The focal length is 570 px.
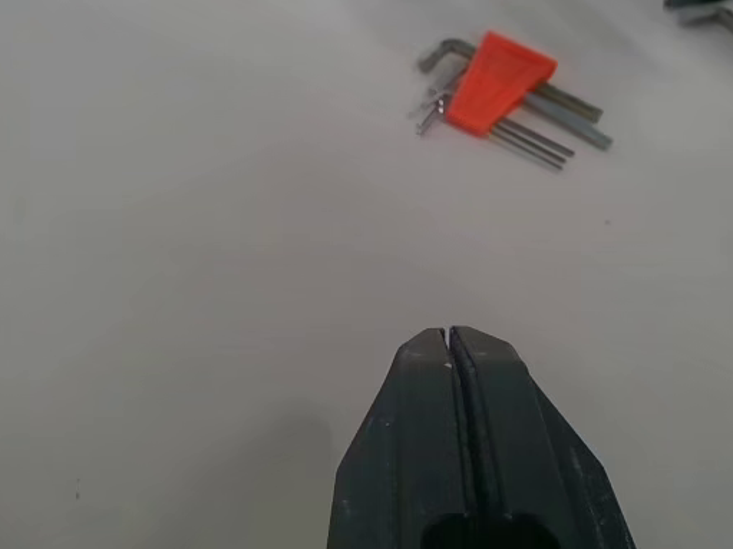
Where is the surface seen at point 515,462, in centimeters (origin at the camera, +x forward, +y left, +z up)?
(6.1, -1.7, -2.1)

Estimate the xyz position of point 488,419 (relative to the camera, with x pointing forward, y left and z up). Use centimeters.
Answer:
(6.6, -1.5, -1.7)

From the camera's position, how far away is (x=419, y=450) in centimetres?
6.3

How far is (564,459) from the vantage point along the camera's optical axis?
64 mm

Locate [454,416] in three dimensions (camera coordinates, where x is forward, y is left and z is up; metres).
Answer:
(0.068, -0.011, -0.017)

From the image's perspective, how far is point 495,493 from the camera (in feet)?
0.193

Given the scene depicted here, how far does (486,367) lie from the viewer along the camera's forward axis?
0.243ft

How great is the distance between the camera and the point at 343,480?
6.3 centimetres

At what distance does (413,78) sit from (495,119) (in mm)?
38

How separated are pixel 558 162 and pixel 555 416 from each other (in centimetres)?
14.4

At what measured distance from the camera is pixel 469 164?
19.1 centimetres

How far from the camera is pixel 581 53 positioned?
0.231 metres

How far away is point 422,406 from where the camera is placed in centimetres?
6.9

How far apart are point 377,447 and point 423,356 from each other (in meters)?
0.017

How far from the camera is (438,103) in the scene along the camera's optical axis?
0.204 m

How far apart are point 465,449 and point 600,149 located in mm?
168
